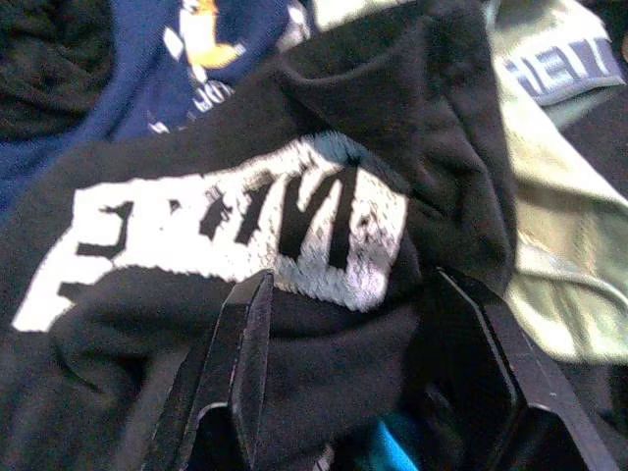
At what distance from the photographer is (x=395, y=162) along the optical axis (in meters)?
0.112

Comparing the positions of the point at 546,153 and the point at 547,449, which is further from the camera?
the point at 546,153

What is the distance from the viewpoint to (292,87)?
0.416 ft

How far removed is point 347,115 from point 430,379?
0.076 metres

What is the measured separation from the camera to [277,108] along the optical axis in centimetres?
14.1

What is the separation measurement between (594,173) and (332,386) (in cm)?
9.3

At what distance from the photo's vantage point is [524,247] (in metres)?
0.125

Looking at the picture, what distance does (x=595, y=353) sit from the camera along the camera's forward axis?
0.116 meters

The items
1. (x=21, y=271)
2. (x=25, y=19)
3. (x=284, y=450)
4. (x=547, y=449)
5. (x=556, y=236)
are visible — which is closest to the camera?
(x=547, y=449)

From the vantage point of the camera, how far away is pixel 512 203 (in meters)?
0.107

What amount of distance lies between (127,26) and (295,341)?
0.637 feet

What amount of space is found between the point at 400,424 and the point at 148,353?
76 mm

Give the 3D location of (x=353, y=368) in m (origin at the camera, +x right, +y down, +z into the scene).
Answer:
(0.011, 0.036, 0.104)

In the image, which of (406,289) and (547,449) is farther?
(406,289)

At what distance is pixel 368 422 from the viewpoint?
4.14 inches

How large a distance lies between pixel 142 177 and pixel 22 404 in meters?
0.087

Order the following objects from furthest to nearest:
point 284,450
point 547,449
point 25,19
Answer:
point 25,19 > point 284,450 > point 547,449

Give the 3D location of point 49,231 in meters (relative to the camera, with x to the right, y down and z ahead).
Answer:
(-0.103, 0.000, 0.156)

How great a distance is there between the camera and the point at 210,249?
12.5 cm

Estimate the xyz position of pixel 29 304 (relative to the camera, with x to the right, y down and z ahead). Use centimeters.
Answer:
(-9.4, 2.4, 13.3)

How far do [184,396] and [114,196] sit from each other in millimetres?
113

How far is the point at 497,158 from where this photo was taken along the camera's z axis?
10.7 cm

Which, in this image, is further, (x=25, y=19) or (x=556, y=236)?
(x=25, y=19)
